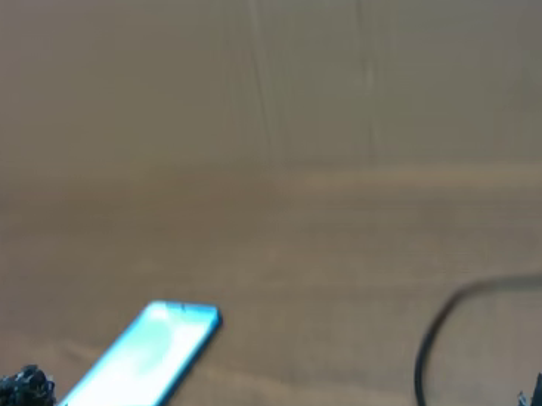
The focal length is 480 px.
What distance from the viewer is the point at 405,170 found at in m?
0.60

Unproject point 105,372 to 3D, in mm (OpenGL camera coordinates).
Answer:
(-123, -127, -361)

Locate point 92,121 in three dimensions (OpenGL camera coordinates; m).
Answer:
(-0.293, 0.133, -0.814)

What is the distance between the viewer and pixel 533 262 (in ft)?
1.26

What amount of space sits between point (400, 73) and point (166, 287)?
1.200 feet

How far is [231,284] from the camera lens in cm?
44.8

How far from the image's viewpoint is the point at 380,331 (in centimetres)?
35.0

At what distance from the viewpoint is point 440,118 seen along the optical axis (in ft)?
1.88

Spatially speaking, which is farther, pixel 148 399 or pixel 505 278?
pixel 505 278

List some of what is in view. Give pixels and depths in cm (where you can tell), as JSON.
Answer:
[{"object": "cable", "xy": [418, 374]}, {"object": "phone", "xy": [135, 377], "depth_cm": 35.0}]

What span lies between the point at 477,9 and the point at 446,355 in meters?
0.38

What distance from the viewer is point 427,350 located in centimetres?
32.3

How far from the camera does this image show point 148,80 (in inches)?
28.81

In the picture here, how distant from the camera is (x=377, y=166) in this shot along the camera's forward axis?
0.62 meters

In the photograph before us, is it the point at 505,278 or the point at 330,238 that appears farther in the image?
the point at 330,238

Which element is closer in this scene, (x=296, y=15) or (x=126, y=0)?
(x=296, y=15)

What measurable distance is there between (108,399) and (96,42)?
0.58m

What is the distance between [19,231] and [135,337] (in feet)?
1.22
